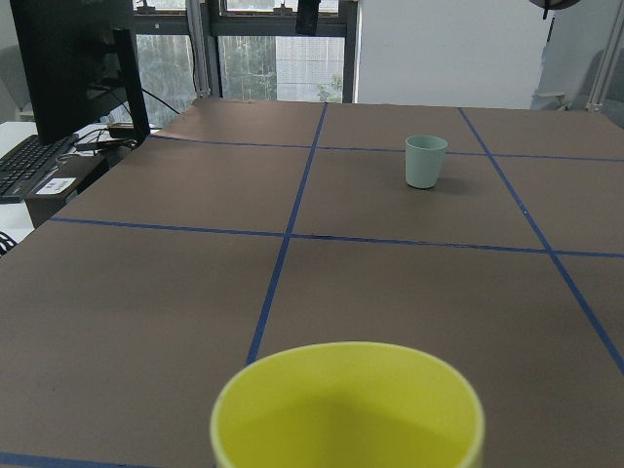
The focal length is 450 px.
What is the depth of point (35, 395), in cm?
44.3
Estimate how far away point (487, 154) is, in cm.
102.5
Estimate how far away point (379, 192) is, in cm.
84.8
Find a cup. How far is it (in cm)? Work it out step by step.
Location: (425, 150)
Edges: (426, 136), (426, 188)
Size in pixels = 188 − 136 = 52 px
Real size ≈ 10.4 cm
Depth = focal length × real size ÷ size in pixels = 450 × 10.4 ÷ 52 = 90.0 cm
